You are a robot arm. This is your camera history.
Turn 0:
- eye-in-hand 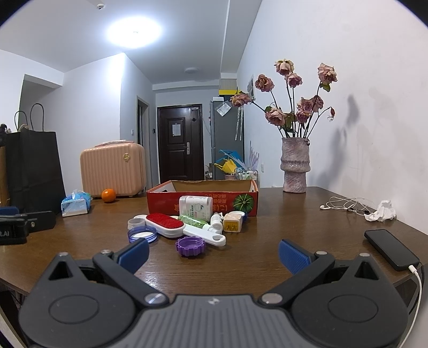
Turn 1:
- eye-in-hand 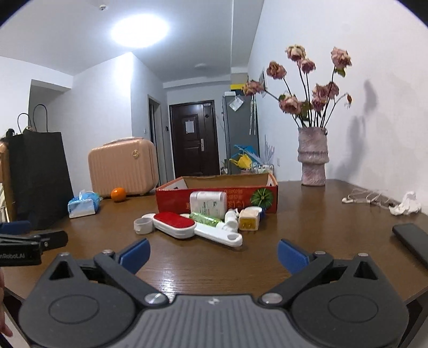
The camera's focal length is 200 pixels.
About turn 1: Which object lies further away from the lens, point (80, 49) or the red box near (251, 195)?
point (80, 49)

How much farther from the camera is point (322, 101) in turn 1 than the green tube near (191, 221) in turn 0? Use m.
0.128

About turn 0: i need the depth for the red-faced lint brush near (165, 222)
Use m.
0.439

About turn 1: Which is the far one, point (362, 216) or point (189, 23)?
point (189, 23)

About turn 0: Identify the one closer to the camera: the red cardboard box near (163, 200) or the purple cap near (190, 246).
purple cap

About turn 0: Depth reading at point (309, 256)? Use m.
0.097

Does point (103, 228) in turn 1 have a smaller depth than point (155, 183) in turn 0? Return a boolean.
True

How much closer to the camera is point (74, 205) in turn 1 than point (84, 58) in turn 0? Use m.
1.753

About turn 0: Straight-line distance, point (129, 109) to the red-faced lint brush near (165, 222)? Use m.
3.411

